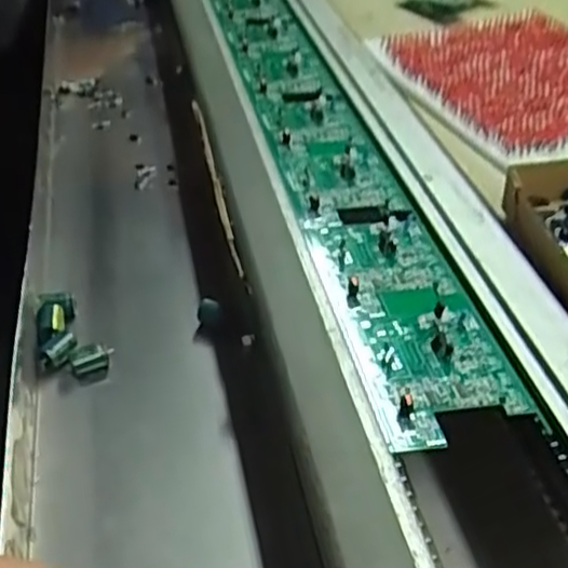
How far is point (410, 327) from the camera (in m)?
0.472
